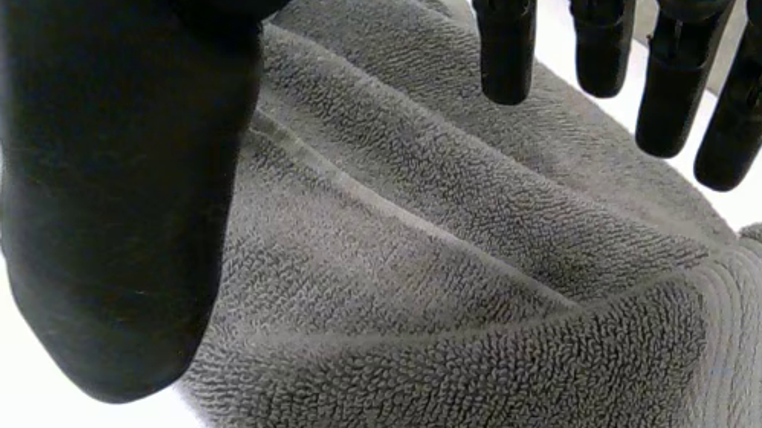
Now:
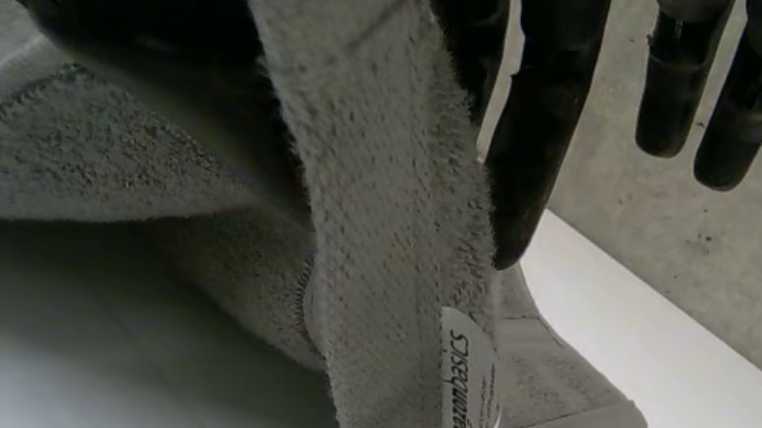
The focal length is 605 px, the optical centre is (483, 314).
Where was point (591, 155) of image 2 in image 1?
out of view
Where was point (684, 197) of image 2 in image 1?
out of view
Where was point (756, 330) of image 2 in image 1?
out of view
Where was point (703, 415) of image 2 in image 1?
out of view
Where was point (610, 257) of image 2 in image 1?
out of view
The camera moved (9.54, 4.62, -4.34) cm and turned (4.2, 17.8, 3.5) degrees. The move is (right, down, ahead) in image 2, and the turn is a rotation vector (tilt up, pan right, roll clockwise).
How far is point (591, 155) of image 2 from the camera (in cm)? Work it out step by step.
Match in image 1: out of view, so can't triangulate
Estimated depth ≈ 68.7 cm
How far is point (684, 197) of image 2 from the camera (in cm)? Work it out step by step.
Match in image 1: out of view, so can't triangulate
Estimated depth ≈ 64.0 cm
